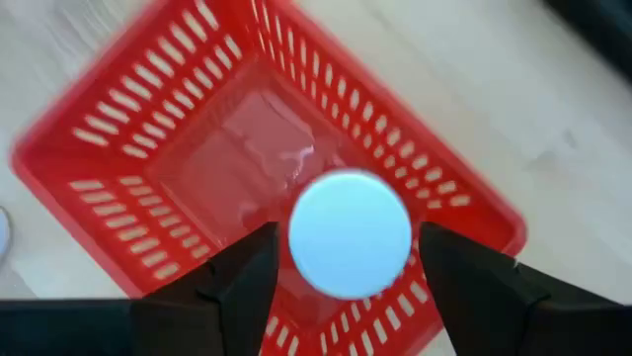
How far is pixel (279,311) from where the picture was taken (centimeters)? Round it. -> 16 cm
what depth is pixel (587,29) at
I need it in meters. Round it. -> 0.15 m
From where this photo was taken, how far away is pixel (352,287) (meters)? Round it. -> 0.09 m
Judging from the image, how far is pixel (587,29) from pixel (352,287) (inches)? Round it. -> 7 in
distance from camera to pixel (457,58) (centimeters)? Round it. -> 16 cm
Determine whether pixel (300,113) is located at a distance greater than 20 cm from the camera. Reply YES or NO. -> NO
